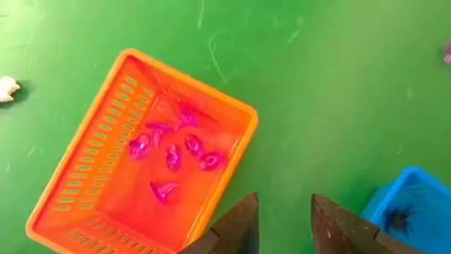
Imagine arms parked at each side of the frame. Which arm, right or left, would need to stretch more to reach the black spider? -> left
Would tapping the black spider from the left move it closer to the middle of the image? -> no
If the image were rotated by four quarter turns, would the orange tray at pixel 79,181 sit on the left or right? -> left
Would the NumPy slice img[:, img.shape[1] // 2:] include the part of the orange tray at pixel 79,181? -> no
